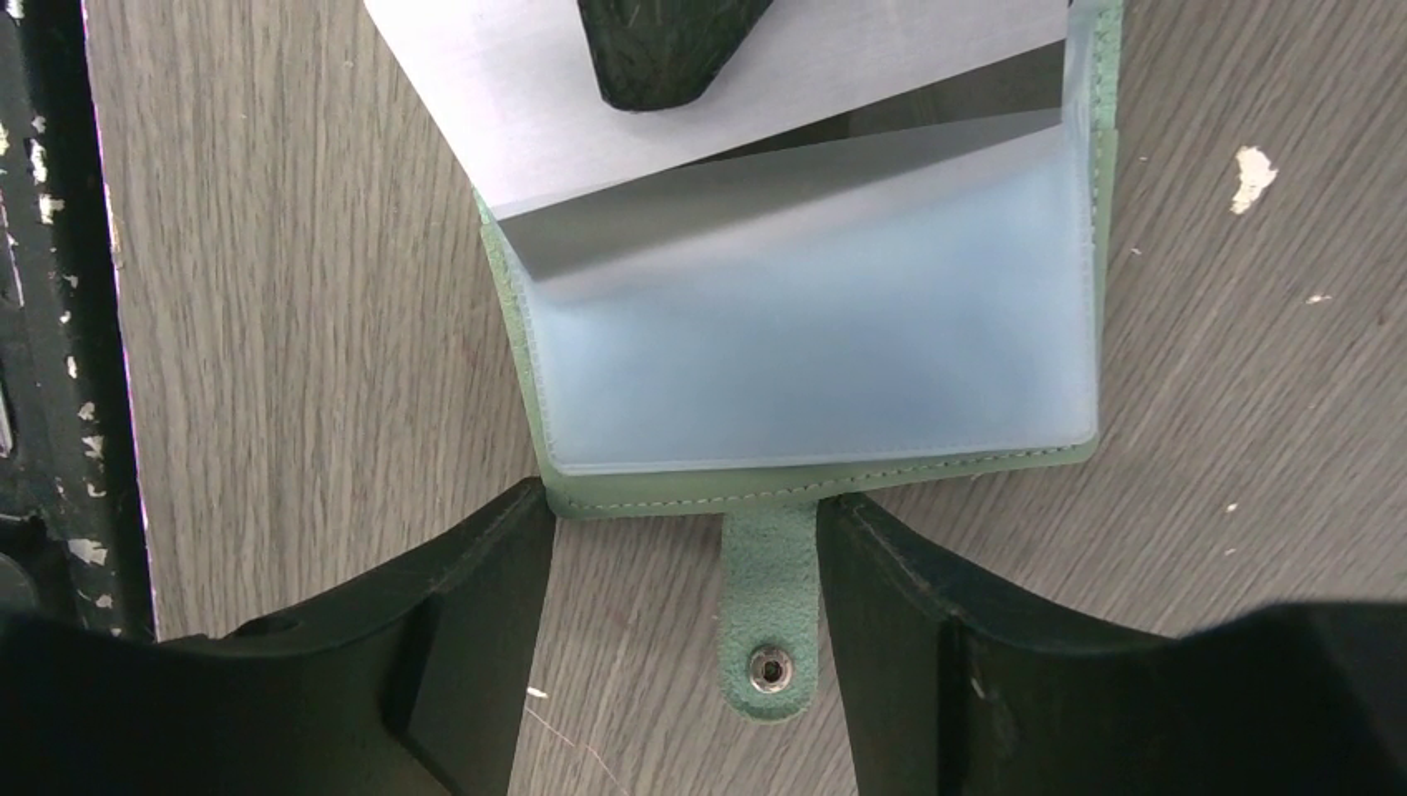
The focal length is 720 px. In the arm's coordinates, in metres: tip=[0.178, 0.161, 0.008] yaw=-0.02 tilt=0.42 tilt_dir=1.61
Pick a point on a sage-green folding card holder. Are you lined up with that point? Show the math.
Sage-green folding card holder: at (833, 344)
Where the gripper would land: (680, 493)
Gap right in the image ≈ 0.026 m
Gap up in the image ≈ 0.039 m
Image right, in the arm's axes = (cos(yaw), sin(yaw)) = (cos(-0.02), sin(-0.02)) = (1.000, -0.020)
Image up, in the arm's axes = (-sin(yaw), cos(yaw)) = (0.020, 1.000)
Move = gap right × image right + gap up × image up = 0.026 × (1.000, -0.020) + 0.039 × (0.020, 1.000) = (0.027, 0.038) m
Goal = tip + move = (0.178, 0.161) + (0.027, 0.038) = (0.205, 0.199) m
Length of the move = √(0.027² + 0.038²) = 0.047 m
Lined up (within 0.02 m)? 0.047 ≥ 0.02, so no
